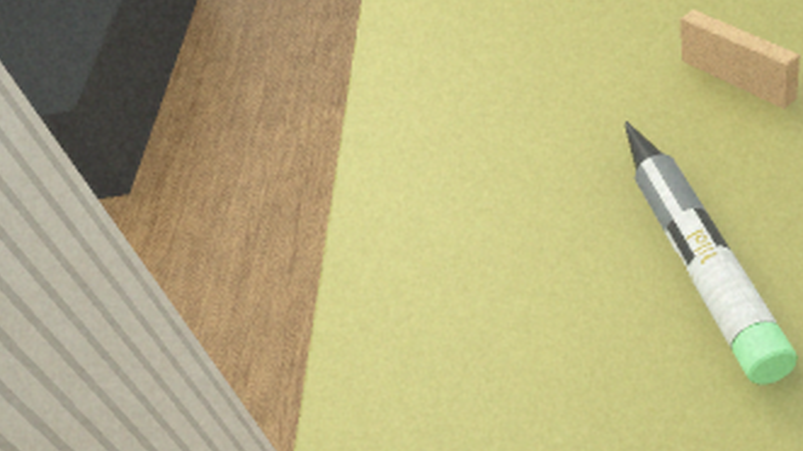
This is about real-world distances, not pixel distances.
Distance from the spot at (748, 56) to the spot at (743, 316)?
0.148 m

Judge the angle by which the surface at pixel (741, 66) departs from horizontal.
90 degrees

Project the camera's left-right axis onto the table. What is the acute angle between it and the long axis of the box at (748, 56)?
54 degrees

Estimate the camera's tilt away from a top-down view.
47 degrees

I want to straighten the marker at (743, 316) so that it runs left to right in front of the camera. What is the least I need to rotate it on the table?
79 degrees

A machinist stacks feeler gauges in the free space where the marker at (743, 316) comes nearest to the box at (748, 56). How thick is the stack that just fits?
0.056 m

